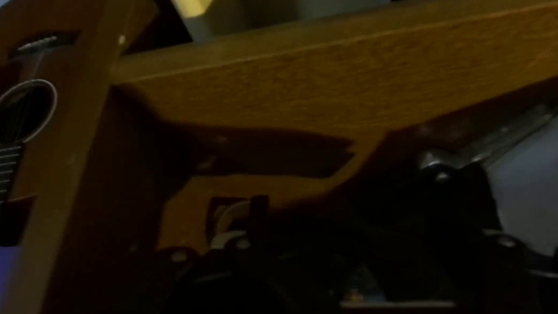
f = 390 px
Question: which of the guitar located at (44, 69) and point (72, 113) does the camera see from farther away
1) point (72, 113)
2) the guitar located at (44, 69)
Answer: 2

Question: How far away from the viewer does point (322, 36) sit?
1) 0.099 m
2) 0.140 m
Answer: 2

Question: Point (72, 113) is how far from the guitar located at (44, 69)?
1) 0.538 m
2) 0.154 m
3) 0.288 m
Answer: 1

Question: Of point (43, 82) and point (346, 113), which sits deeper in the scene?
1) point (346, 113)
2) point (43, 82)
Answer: 2

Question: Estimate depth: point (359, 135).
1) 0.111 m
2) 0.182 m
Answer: 2

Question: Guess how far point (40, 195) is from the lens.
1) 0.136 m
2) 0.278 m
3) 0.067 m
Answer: 1

